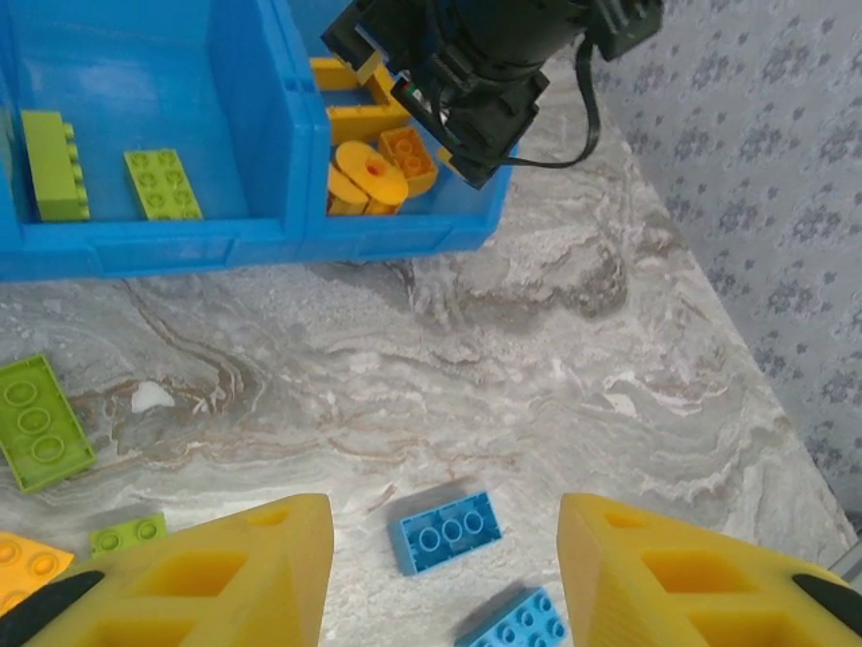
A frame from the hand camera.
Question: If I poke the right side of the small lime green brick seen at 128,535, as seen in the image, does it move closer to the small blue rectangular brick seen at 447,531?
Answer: no

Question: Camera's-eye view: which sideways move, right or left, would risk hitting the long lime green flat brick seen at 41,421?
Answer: left

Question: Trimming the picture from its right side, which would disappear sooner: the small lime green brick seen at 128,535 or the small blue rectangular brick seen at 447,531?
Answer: the small blue rectangular brick

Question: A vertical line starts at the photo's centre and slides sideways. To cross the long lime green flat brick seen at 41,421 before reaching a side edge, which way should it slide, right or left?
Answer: left

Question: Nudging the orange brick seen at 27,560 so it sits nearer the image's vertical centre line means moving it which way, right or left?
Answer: right

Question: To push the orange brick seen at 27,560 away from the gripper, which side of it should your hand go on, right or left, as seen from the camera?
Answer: right

